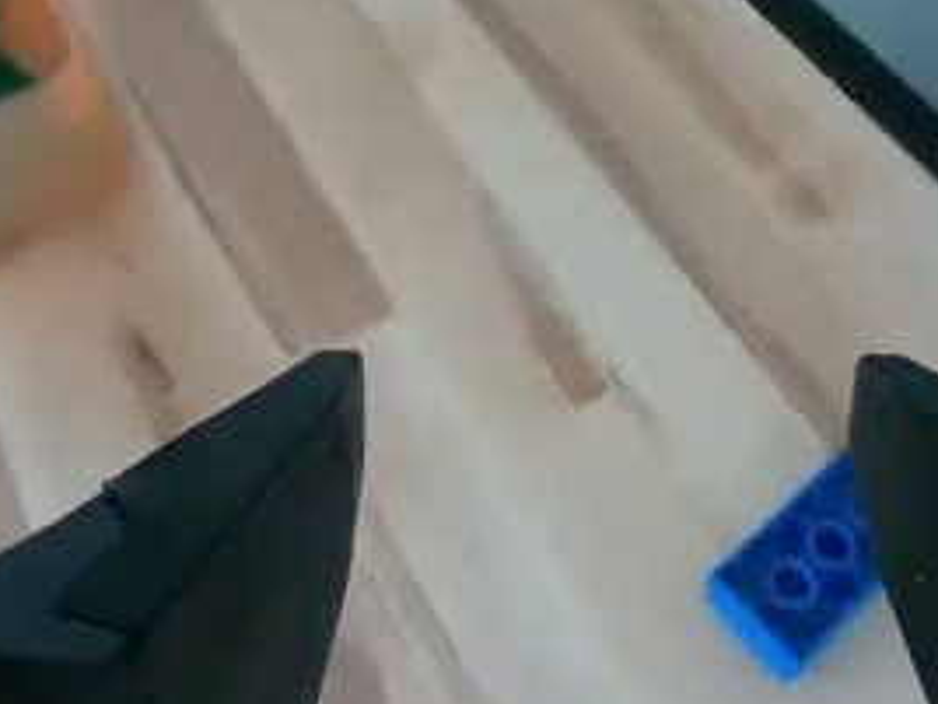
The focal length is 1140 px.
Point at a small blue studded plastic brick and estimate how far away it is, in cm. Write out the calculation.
Location: (792, 583)
Endpoints: (771, 521), (854, 611)
Apparent size = √((854 - 771)² + (611 - 521)²) = 122 px
Real size ≈ 3.1 cm
Depth = focal length · real size / apparent size = 1140 · 3.1 / 122 = 29.0 cm
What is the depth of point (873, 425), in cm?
10.3
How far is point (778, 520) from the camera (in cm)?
31.0
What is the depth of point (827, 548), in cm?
30.9
